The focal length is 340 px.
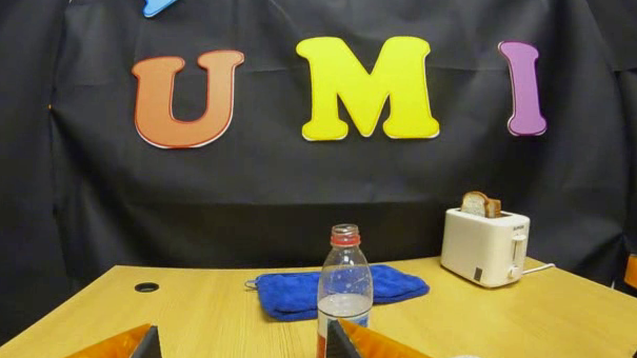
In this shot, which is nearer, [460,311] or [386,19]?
[460,311]

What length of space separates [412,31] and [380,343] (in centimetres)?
89.2

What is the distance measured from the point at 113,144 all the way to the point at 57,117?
0.202m

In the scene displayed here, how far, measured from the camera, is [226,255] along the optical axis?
76.8 cm

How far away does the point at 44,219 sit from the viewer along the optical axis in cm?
63.0

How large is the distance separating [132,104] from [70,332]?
2.089 feet

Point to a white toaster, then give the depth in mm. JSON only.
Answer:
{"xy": [485, 245], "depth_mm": 632}

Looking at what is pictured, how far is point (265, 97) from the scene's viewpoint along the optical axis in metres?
0.778

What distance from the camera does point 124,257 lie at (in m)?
0.751

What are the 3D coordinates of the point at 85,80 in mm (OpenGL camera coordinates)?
(-609, 316, -714)

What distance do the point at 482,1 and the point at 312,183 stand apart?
82.2 cm

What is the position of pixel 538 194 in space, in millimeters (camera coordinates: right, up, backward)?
(625, -39, -800)

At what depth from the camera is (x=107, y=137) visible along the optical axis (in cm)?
72.0

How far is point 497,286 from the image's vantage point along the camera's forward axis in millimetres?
616

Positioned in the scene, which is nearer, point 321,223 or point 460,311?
point 460,311

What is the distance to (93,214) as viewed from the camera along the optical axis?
731mm

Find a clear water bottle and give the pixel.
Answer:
(344, 284)

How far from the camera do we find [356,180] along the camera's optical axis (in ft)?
2.556
